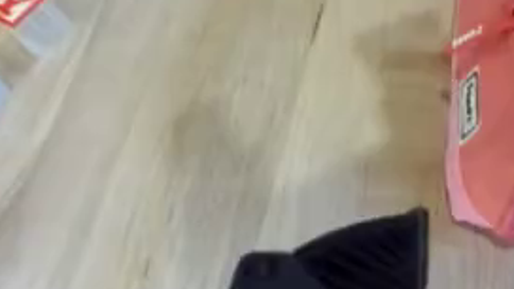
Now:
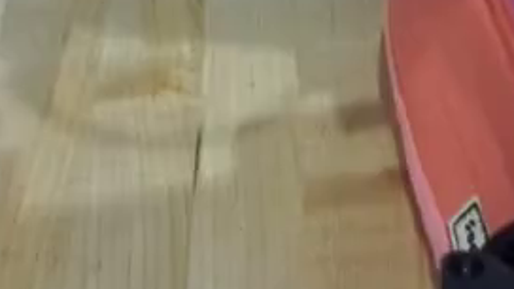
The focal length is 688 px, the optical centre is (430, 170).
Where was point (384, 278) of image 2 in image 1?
[423, 122]
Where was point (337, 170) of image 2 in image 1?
[408, 46]
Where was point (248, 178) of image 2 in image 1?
[347, 41]
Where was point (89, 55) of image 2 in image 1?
out of view
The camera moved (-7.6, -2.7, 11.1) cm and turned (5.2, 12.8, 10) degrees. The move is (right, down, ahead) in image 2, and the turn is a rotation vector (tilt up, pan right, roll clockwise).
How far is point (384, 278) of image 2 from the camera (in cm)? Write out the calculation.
Same point in image 1: (423, 122)
Lens distortion: small
Corrected for the turn = (423, 122) rotated by (-5.2, -12.8, -10) degrees = (264, 200)
Disparity in x = 264 - 384 = -120 px
Pixels from centre = 264 - 430 = -166 px
Depth = (focal length * move right - pixels from centre * move ahead) / disparity = (688 * (-7.6) - (-166) * 11.1) / (-120) = (-5228.8 - (-1842.6)) / (-120) = -3386.2 / (-120) = 28.2 cm
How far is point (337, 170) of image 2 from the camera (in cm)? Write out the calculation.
Same point in image 1: (408, 46)
Lens distortion: small
Corrected for the turn = (408, 46) rotated by (-5.2, -12.8, -10) degrees = (236, 126)
Disparity in x = 236 - 337 = -101 px
Pixels from centre = 236 - 430 = -194 px
Depth = (focal length * move right - pixels from centre * move ahead) / disparity = (688 * (-7.6) - (-194) * 11.1) / (-101) = (-5228.8 - (-2153.4)) / (-101) = -3075.4 / (-101) = 30.4 cm
